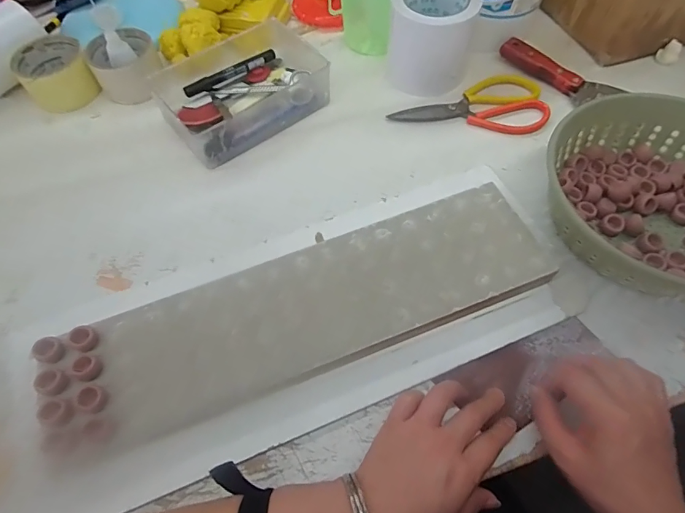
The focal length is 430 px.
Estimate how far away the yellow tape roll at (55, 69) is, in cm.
57.6
